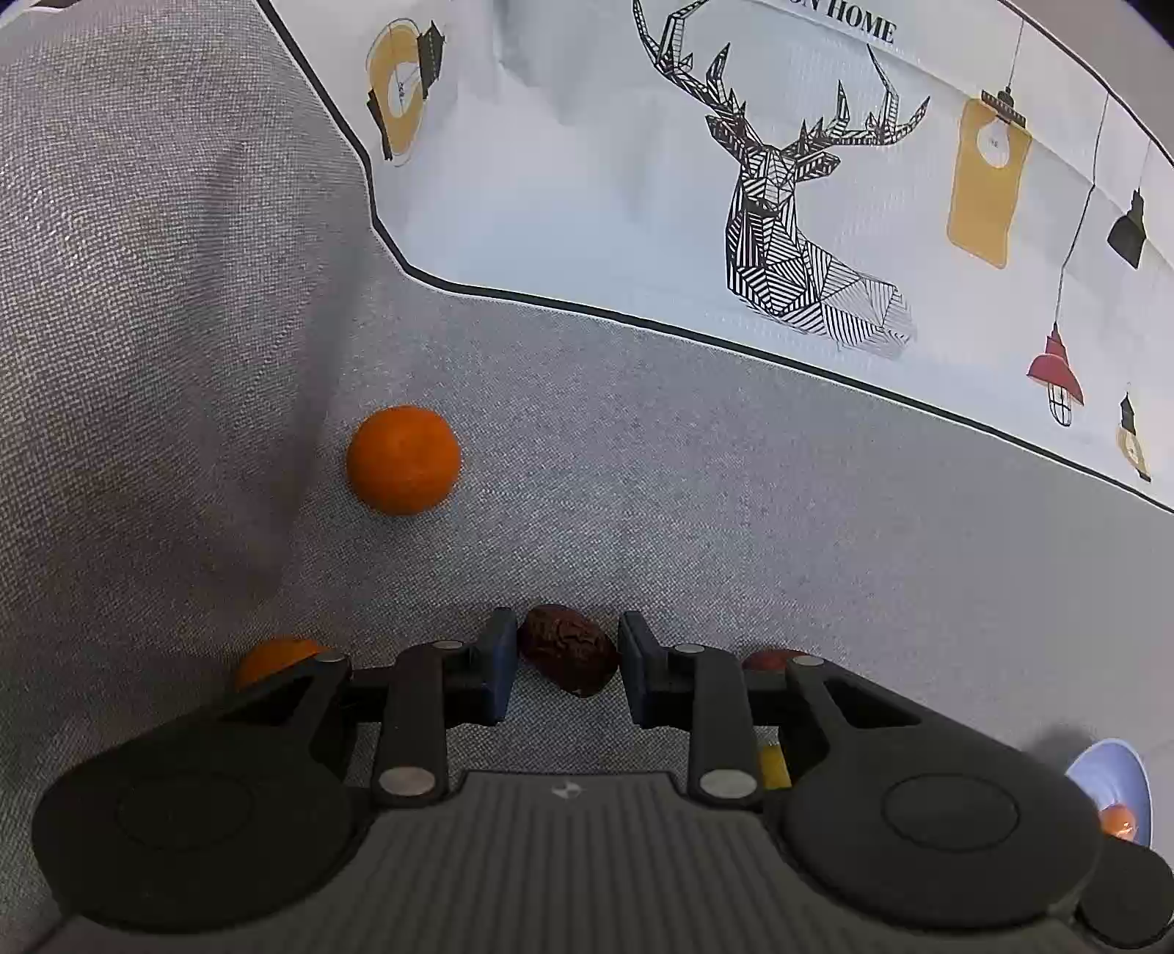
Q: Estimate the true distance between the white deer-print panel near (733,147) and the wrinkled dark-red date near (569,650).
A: Around 0.279 metres.
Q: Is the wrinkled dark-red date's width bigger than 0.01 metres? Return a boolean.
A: True
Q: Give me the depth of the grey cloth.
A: Around 0.217 metres.
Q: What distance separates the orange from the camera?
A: Around 0.171 metres.
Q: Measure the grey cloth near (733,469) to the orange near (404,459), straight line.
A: Around 0.128 metres.
